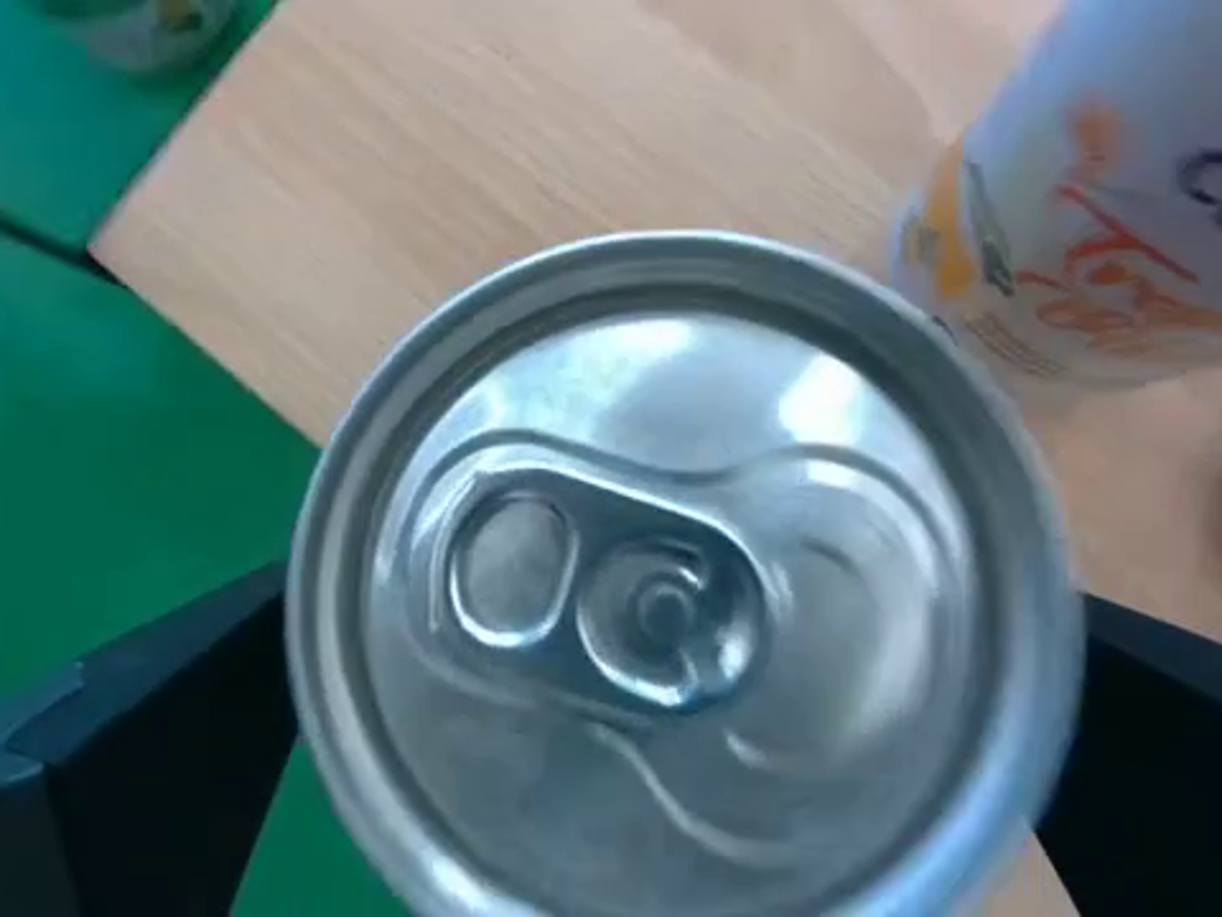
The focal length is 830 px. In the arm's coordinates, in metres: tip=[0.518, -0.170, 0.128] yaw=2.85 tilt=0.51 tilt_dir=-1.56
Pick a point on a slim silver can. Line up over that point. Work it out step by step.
Slim silver can: at (686, 625)
Spot straight below the gripper: (650, 598)
Gap right in the picture ≈ 0.005 m
Gap up in the picture ≈ -0.002 m
Picture right, in the arm's axes = (cos(yaw), sin(yaw)) = (cos(2.85), sin(2.85)) = (-0.958, 0.287)
Picture up, in the arm's axes = (-sin(yaw), cos(yaw)) = (-0.287, -0.958)
Move = gap right × picture right + gap up × picture up = 0.005 × (-0.958, 0.287) + (-0.002) × (-0.287, -0.958) = (-0.004, 0.003) m
New position = tip + move = (0.518, -0.170) + (-0.004, 0.003) = (0.514, -0.167) m
Length of the move = √((-0.004)² + 0.003²) = 0.005 m
Lined up to begin with (within 0.02 m)? 0.005 < 0.02, so yes
